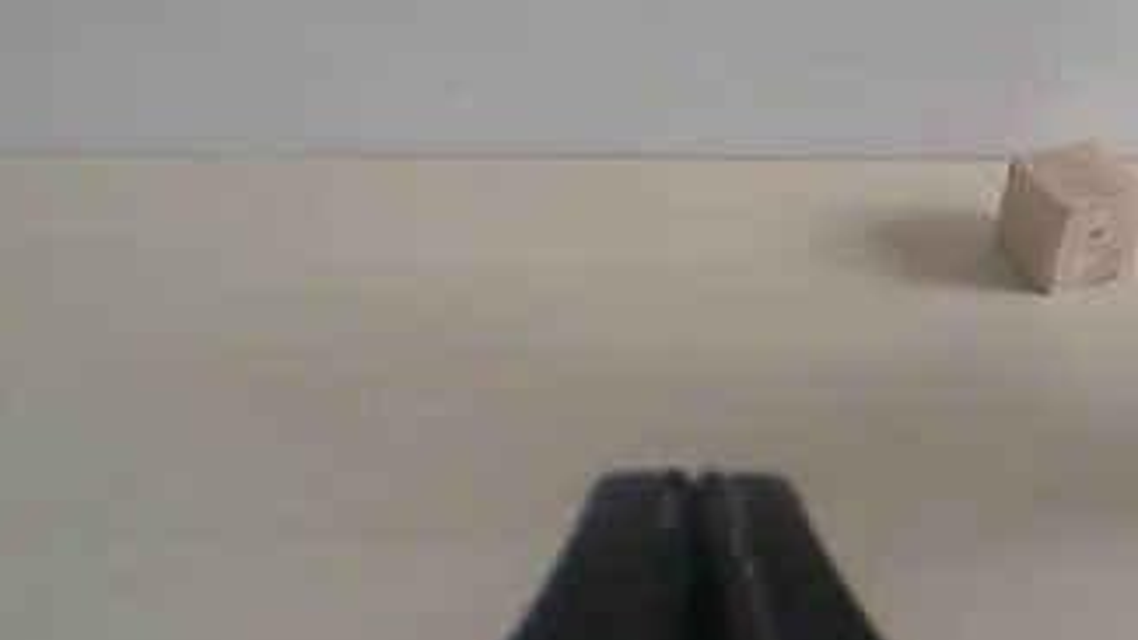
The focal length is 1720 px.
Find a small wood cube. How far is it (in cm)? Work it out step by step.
Location: (1073, 204)
Opposite edges: (1073, 148), (1073, 285)
Apparent size = 285 - 148 = 137 px
Physical size ~ 5.3 cm
Depth = focal length * physical size / apparent size = 1720 * 5.3 / 137 = 66.5 cm
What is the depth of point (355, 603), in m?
0.515
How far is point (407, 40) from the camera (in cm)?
69.3
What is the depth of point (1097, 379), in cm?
62.3
